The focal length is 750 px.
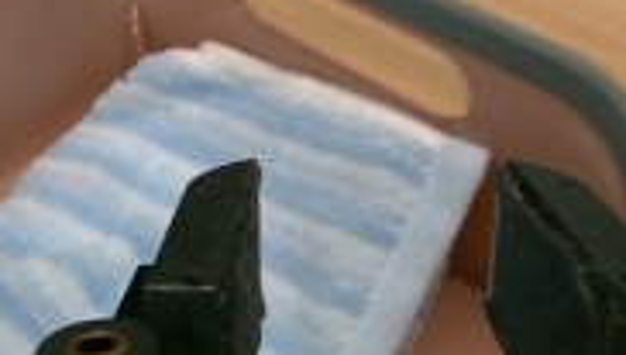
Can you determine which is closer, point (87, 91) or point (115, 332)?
point (115, 332)

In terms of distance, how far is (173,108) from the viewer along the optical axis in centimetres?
23.6

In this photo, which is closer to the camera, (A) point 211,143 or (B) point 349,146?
(B) point 349,146

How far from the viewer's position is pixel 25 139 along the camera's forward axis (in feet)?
0.839

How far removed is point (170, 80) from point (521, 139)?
4.51 inches

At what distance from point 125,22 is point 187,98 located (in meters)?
0.041

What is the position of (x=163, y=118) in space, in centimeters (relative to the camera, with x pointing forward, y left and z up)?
(23.6, 4.7, 1.8)

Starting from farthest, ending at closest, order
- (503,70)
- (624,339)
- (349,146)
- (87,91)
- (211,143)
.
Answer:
(87,91) > (211,143) > (349,146) > (503,70) > (624,339)

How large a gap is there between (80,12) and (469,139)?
0.136 metres

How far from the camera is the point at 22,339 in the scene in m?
0.189

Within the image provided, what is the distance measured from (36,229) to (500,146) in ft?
0.429

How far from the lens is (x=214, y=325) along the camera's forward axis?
0.073m

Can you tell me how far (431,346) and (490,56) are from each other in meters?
0.085

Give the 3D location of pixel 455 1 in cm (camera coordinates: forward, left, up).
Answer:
(17.8, -3.4, 4.2)

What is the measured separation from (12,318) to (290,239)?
0.074 m

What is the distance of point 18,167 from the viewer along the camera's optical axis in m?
0.257

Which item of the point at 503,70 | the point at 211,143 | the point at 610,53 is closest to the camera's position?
the point at 503,70

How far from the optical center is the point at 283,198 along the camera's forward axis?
20.9 centimetres

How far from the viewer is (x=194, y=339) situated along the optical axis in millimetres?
73

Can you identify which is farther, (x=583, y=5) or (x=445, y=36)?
(x=583, y=5)

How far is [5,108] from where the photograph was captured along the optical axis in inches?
9.58

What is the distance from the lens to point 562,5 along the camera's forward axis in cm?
31.5

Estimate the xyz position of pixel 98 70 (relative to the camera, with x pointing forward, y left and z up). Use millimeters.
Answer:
(264, 76, 38)
